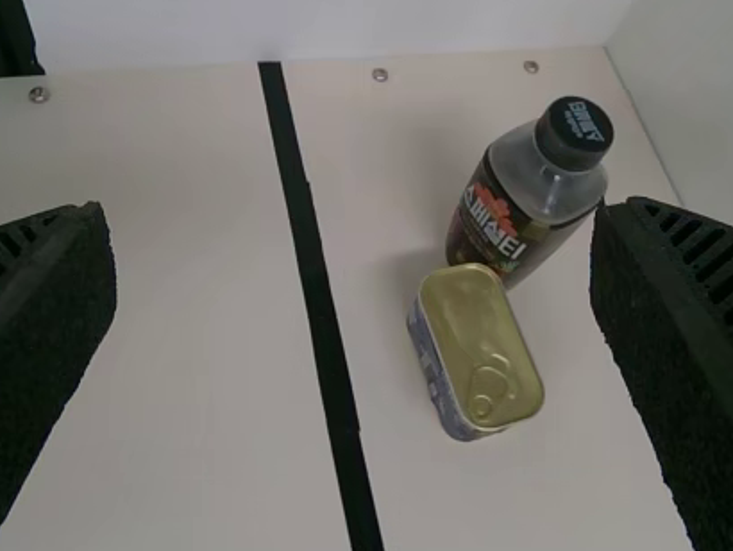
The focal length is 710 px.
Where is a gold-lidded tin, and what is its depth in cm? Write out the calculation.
Pixel: (478, 346)
Opposite edges: (437, 271), (502, 430)
Size in the image = sqrt((502 - 437)^2 + (430 - 271)^2) = 172 px
Actual size ≈ 10.1 cm
Depth = focal length * actual size / size in the image = 710 * 10.1 / 172 = 41.7 cm
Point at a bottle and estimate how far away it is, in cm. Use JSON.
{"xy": [531, 199], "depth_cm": 39.5}
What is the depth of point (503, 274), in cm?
45.4
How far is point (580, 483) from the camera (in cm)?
43.7
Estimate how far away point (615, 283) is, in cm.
10.4
